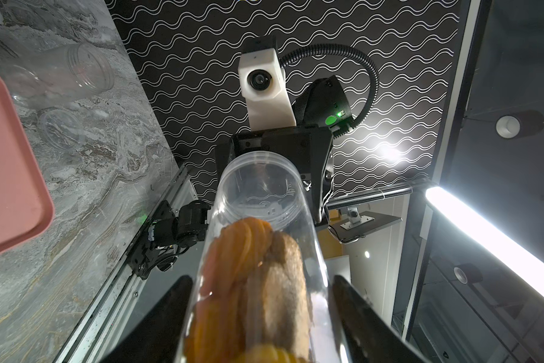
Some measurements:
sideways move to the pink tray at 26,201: Left 12.6in.
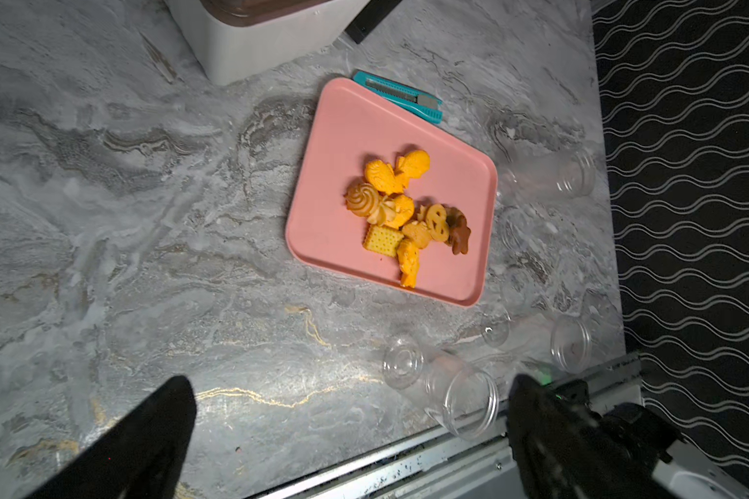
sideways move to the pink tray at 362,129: Right 0.5in.
